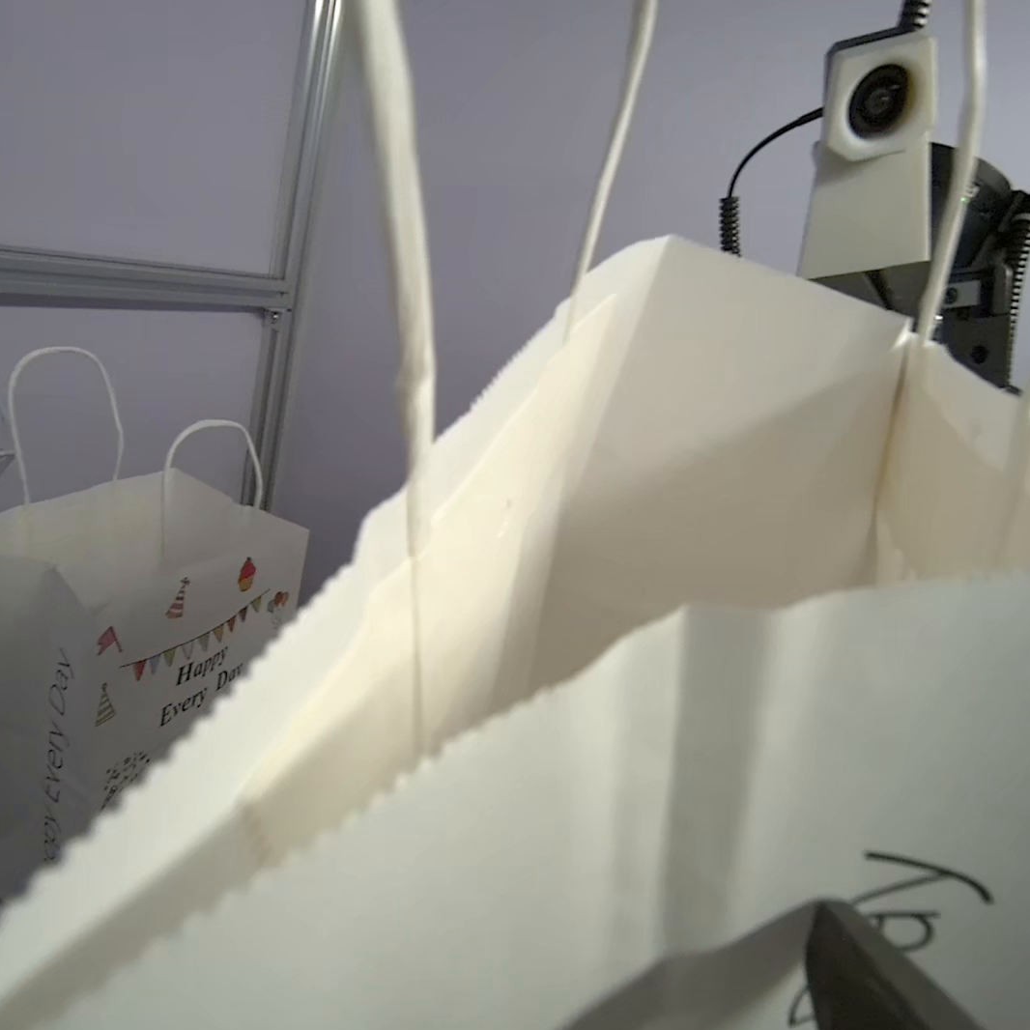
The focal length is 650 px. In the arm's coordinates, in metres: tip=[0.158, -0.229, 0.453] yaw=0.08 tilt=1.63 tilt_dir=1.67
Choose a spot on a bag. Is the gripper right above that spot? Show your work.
Bag: at (144, 617)
Going straight down, the gripper lands: below the image
Gap right in the image: about -0.204 m
Gap up in the image: about 0.316 m
Image right, in the arm's axes = (cos(yaw), sin(yaw)) = (cos(0.08), sin(0.08)) = (0.997, 0.080)
Image up, in the arm's axes = (-sin(yaw), cos(yaw)) = (-0.080, 0.997)
Move = gap right * image right + gap up * image up = -0.204 * (0.997, 0.080) + 0.316 * (-0.080, 0.997) = (-0.229, 0.299) m
Target = tip + move = (0.158, -0.229) + (-0.229, 0.299) = (-0.071, 0.070) m
Length of the move = sqrt((-0.229)^2 + 0.299^2) = 0.377 m
Lined up (within 0.02 m)? 0.377 >= 0.02, so no
